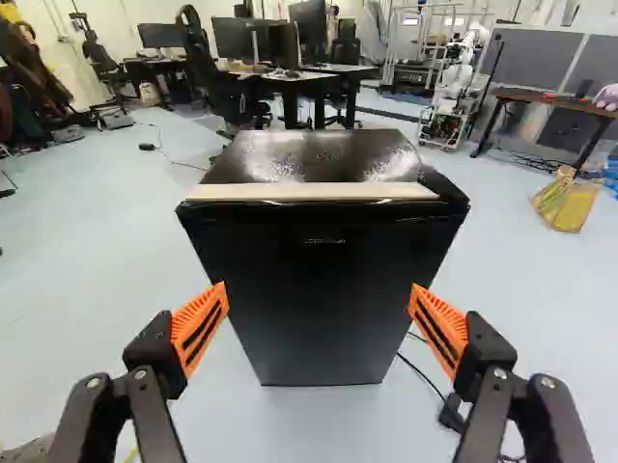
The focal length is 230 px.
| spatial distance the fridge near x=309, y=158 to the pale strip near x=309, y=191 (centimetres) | 14 |
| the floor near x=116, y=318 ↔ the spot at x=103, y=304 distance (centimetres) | 15 |
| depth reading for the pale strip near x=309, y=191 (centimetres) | 40 |
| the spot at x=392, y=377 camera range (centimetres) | 90 |
